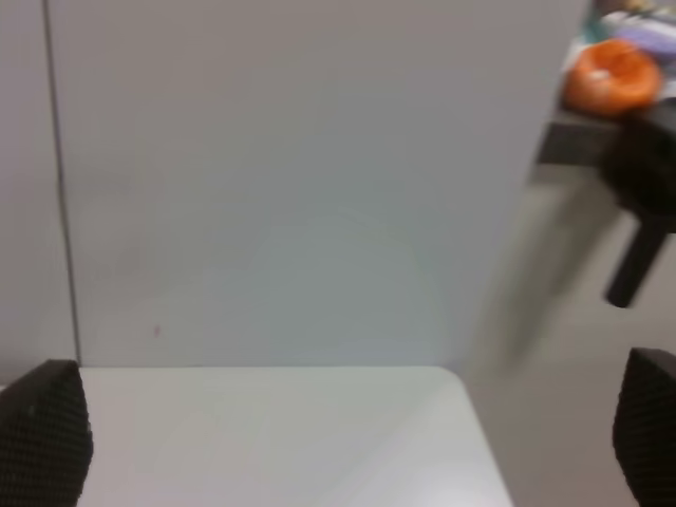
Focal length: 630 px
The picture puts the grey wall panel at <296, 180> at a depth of 49 cm.
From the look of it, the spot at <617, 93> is 73 cm from the camera.
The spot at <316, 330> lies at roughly 60 cm from the camera.
